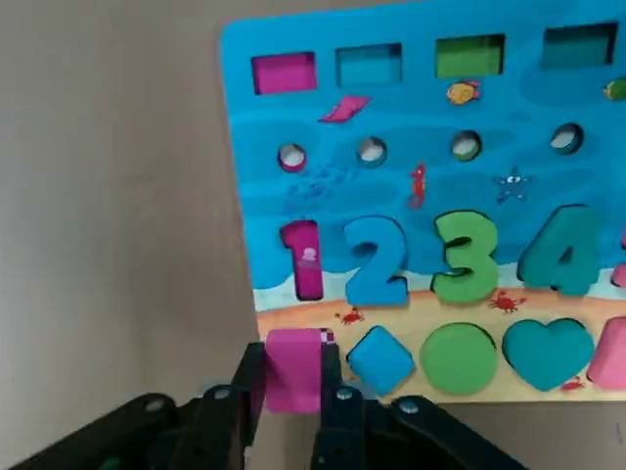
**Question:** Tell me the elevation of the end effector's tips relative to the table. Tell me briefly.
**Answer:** The tips are 2.9 centimeters up.

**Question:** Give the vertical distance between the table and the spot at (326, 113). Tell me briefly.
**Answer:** Its height is 1.7 centimeters.

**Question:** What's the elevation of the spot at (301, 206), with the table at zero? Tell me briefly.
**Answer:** Its height is 1.6 centimeters.

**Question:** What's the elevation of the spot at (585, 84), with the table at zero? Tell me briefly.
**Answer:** It's 1.7 centimeters up.

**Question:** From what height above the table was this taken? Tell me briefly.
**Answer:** It's 16.3 centimeters up.

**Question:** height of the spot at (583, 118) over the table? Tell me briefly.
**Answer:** Its height is 1.7 centimeters.

